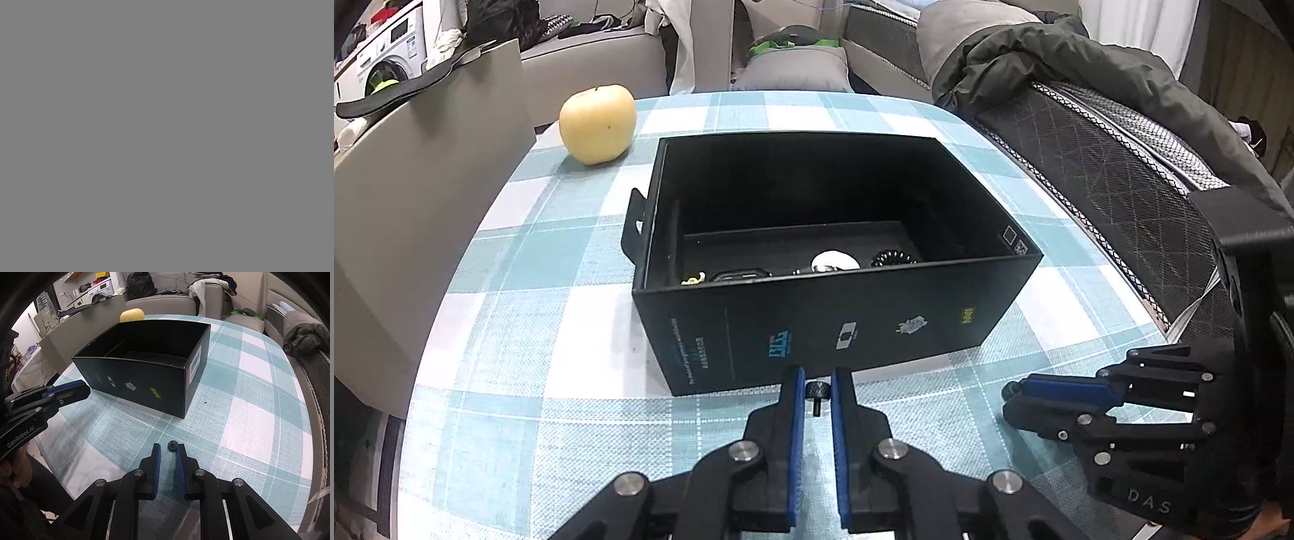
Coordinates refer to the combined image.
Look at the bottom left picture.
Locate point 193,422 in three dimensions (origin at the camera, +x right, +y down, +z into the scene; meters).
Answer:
(0.027, 0.009, 0.144)

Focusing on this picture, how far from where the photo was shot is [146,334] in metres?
0.188

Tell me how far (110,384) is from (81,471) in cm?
11.9

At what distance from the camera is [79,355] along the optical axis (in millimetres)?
142

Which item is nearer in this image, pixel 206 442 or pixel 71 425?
pixel 206 442

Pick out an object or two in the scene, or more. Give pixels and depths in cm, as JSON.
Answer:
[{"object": "checked table", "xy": [237, 437], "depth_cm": 12.9}, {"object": "small black stud", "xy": [173, 446], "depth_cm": 12.8}]

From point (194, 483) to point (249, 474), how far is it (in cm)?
8.0

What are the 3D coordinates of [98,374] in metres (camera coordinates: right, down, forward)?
(-0.093, -0.053, 0.141)

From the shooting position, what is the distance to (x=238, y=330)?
0.289 m

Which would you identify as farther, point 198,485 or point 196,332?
point 196,332

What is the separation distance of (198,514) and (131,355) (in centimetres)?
27.6

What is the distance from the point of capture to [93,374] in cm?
14.6

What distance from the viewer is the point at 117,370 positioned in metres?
0.118

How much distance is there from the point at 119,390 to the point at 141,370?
6.3 cm

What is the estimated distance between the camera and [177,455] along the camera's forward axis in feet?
0.366

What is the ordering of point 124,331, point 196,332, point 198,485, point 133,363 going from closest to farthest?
point 198,485 → point 133,363 → point 196,332 → point 124,331

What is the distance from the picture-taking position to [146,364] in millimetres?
96

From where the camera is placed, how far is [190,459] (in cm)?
9.7
